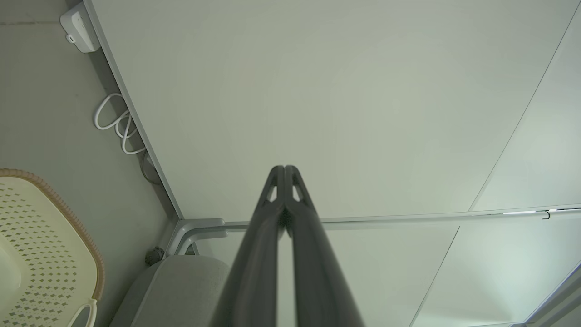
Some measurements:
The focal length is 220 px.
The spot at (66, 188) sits 49.4 cm from the camera.
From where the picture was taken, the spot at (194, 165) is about 74.3 cm away.
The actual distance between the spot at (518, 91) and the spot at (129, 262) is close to 126.5 cm.
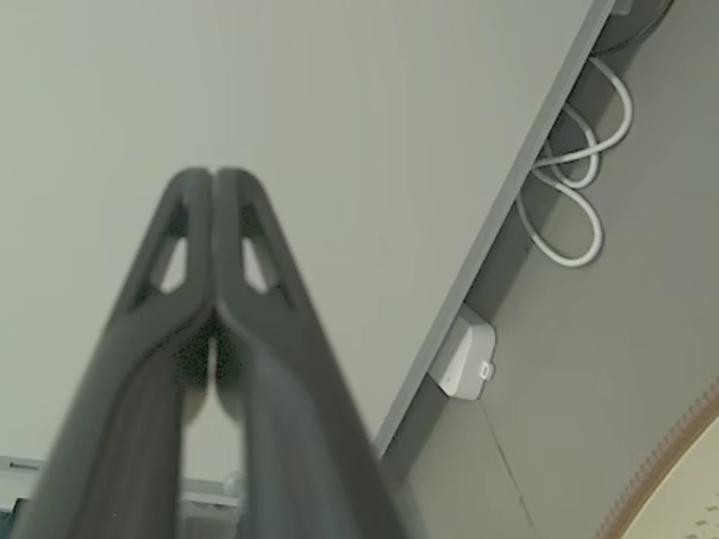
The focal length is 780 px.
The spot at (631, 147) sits 77.0 cm from the camera.
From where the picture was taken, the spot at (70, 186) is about 68.9 cm away.
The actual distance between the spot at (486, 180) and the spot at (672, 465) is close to 37.0 cm.
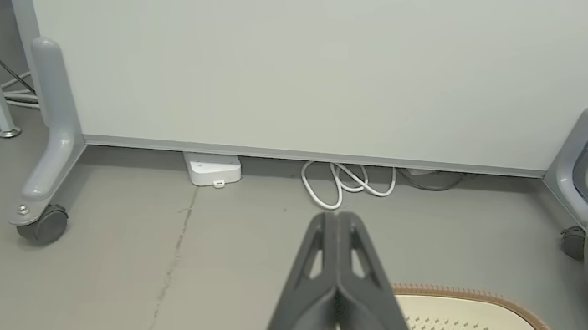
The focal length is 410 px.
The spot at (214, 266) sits 63.9 cm from the camera.
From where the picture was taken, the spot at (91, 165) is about 80.2 cm away.
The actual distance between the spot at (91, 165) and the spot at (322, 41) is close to 48.3 cm.
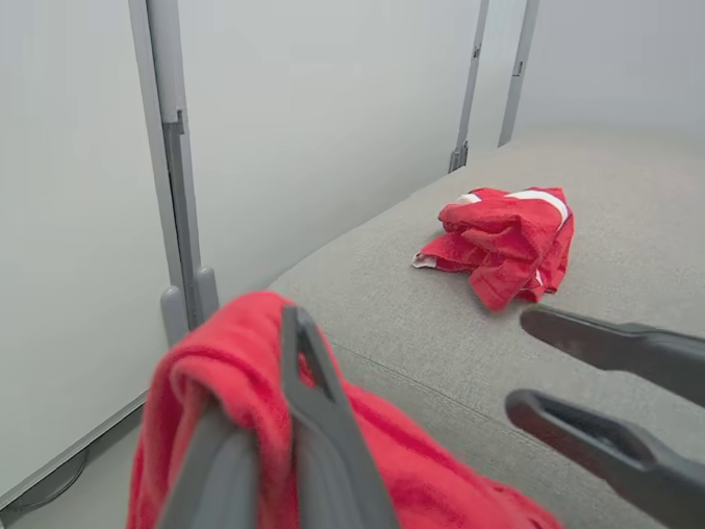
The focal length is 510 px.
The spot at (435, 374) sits 47.7 cm from the camera.
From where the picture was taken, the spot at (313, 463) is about 6.7 cm away.
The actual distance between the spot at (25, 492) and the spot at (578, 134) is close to 128.0 cm.
